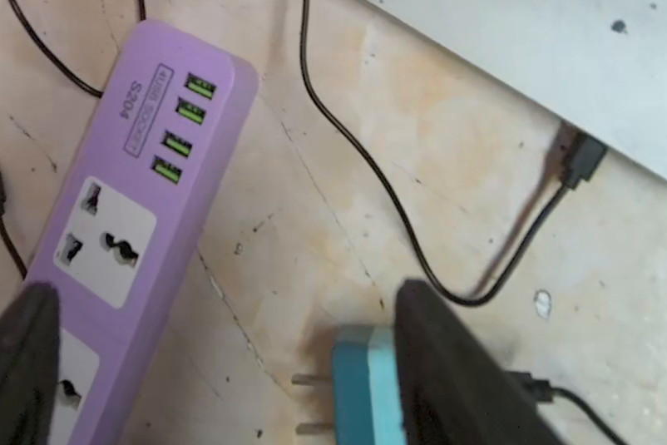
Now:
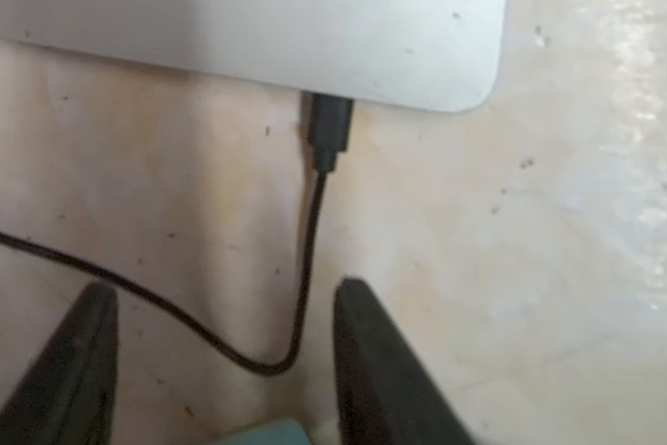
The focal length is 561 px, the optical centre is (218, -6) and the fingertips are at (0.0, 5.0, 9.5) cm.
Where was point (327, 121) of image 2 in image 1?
[583, 155]
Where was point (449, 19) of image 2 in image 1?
out of view
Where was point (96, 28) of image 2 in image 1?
[436, 20]
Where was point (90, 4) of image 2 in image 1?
[439, 3]
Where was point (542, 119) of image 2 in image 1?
out of view
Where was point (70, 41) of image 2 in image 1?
[411, 18]
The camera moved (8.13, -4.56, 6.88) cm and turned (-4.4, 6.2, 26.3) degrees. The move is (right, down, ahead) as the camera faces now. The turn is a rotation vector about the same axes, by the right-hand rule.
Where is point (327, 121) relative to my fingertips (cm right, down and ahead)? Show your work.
Match in image 1: (583, 155)
Lens distortion: small
With the camera's turn undone = (583, 155) rotated by (4.4, -6.2, -26.3) degrees = (522, -49)
Parallax in x = 522 - 327 = 195 px
Pixels from centre = 522 - 218 = 304 px
Depth = (focal length * move right - pixels from centre * move ahead) / parallax = (561 * 8.13 - 304 * 6.88) / 195 = (4560.93 - 2091.52) / 195 = 2469.41 / 195 = 12.7 cm
Right of the camera: about 2.5 cm
Down from the camera: about 2.7 cm
From the fingertips = (right, down, depth) - fingertips = (2.5, 2.7, 12.7) - (0.0, 5.0, 9.5) = (2.5, -2.3, 3.2) cm
Between the fingers? no
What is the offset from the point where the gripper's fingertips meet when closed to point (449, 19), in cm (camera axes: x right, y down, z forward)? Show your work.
Match in image 1: out of view, so can't triangulate
Depth: about 11.9 cm
Right of the camera = (x - centre x) * depth / focal length = (449 - 218) * 11.9 / 561 = 4.9 cm
Down from the camera = (y - centre y) * depth / focal length = (19 - (-6)) * 11.9 / 561 = 0.5 cm
From the fingertips = (right, down, depth) - fingertips = (4.9, 0.5, 11.9) - (0.0, 5.0, 9.5) = (4.9, -4.5, 2.4) cm
Between the fingers? no
